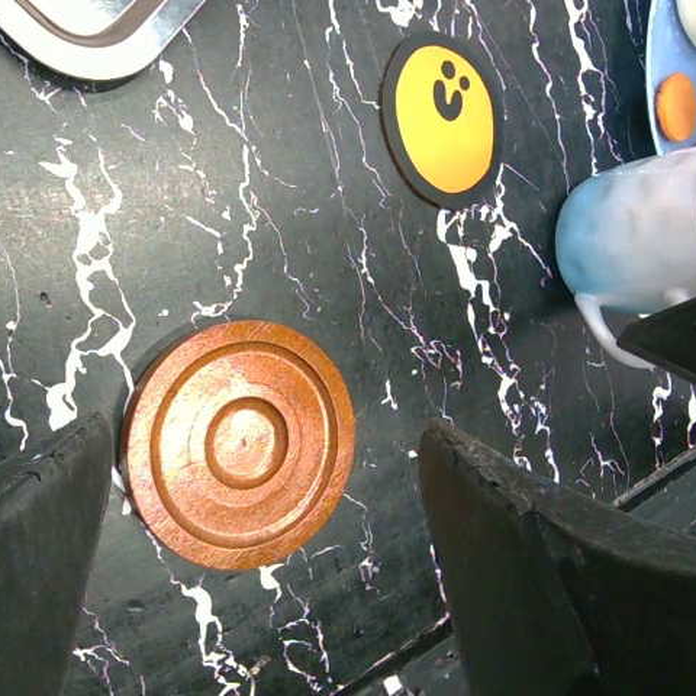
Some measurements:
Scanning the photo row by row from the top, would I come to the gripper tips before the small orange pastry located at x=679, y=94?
no

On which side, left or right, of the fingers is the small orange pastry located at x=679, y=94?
right

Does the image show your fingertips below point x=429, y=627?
no

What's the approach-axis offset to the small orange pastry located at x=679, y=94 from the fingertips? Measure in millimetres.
302

